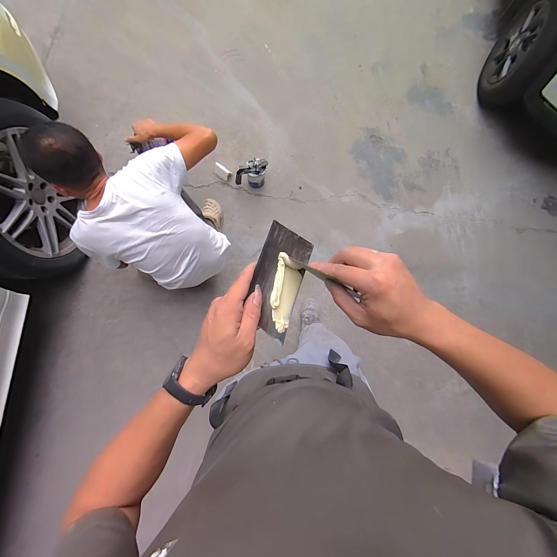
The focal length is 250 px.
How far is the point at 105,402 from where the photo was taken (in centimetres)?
120.8

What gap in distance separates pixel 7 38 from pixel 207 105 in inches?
34.41

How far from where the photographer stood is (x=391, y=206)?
1.54m

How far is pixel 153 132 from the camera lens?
3.146 ft

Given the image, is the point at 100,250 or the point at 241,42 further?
the point at 241,42

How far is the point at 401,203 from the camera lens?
1571 mm

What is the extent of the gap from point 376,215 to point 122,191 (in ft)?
4.30

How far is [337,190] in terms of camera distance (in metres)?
1.56

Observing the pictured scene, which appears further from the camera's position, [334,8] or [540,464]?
[334,8]

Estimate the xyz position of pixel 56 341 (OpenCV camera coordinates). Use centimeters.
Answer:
(-109.7, 31.1, 124.5)

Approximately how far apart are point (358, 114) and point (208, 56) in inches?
41.24

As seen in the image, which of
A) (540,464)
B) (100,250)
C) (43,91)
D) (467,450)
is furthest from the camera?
(467,450)

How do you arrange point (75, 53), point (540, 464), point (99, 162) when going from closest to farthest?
point (540, 464) < point (99, 162) < point (75, 53)

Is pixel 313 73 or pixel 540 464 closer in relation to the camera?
pixel 540 464

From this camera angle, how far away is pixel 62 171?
734 millimetres

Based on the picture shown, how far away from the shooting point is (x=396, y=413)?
1344 millimetres

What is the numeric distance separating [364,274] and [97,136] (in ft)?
6.24

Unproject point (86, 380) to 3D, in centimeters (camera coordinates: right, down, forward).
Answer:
(-92.1, 48.9, 121.1)

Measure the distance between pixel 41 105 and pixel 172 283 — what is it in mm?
935

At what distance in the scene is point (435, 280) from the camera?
151.1cm

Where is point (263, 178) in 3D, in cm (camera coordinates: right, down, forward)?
(-8.6, -58.9, 149.0)

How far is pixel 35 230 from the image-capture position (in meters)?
1.07

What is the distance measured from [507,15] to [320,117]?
3.749 feet
